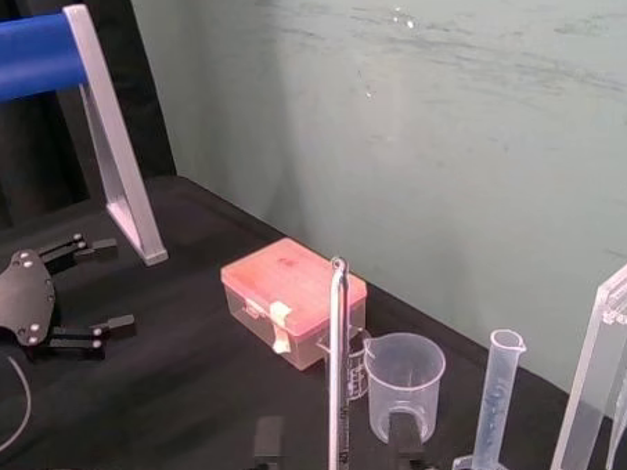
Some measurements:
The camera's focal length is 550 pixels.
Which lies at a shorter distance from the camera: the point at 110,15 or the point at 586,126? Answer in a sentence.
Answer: Between the point at 110,15 and the point at 586,126, the lens is nearest to the point at 586,126.
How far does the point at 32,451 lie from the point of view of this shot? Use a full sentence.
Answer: The distance between the camera and the point at 32,451 comes out to 41.7 cm.
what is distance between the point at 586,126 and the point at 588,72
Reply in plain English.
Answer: Straight-line distance, the point at 586,126 to the point at 588,72: 5.9 cm.
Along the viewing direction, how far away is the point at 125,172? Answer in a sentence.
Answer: The point at 125,172 has a depth from the camera of 59.7 cm.
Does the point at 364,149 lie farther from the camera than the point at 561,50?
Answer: yep
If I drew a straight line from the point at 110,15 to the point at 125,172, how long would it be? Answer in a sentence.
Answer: The distance separating the point at 110,15 and the point at 125,172 is roughly 39.9 cm.
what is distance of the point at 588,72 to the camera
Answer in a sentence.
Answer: From the viewpoint of this photo, the point at 588,72 is 58.0 cm away.
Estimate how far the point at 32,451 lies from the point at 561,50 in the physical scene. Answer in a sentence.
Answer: Measured in 3D, the distance from the point at 561,50 to the point at 32,451 is 63.7 cm.
